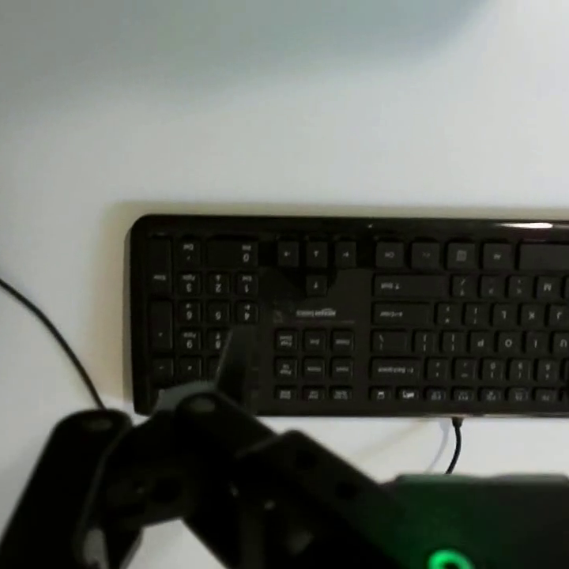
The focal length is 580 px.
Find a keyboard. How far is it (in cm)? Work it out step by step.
Pixel: (417, 314)
Endpoints: (460, 413), (463, 219)
Size in pixels = sqrt((463 - 460)^2 + (413 - 219)^2) = 194 px
Actual size: about 13.3 cm
Distance = focal length * actual size / size in pixels = 580 * 13.3 / 194 = 39.8 cm
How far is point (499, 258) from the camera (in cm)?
38.2
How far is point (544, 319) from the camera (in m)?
0.392
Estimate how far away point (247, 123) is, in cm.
37.8
